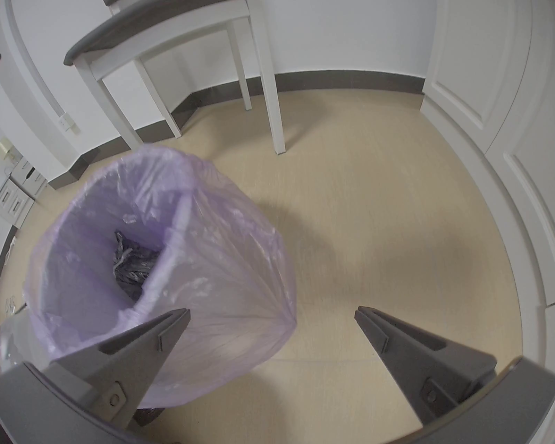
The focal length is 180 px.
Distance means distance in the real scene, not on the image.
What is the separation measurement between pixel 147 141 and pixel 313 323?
958mm

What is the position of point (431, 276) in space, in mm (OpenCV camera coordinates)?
(292, 101, 269)

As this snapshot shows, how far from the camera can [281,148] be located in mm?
482

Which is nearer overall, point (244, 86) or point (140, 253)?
point (140, 253)

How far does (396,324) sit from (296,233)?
29.5cm

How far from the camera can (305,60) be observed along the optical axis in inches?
24.46

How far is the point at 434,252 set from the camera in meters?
0.29

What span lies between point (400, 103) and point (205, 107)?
93.2 centimetres

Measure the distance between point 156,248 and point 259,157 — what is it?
1.221ft

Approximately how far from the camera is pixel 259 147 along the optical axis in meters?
0.53

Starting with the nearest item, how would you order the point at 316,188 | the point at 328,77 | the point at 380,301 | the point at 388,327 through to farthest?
1. the point at 388,327
2. the point at 380,301
3. the point at 316,188
4. the point at 328,77

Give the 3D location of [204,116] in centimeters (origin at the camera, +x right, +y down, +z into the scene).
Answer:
(-34.0, -49.7, 73.5)

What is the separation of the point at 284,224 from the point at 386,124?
0.53 m

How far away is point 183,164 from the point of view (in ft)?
0.44

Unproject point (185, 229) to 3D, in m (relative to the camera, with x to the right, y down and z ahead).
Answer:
(-0.055, 0.005, 0.101)

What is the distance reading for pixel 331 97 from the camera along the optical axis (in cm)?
67.0

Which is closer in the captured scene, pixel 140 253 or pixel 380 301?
pixel 140 253

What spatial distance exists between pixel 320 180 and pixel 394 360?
0.40 meters

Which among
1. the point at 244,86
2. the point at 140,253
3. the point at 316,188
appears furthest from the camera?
the point at 244,86

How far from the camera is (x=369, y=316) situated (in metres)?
0.08

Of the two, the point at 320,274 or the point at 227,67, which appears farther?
the point at 227,67

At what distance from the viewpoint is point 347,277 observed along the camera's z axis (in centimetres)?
29.9

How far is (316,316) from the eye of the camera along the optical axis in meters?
0.27
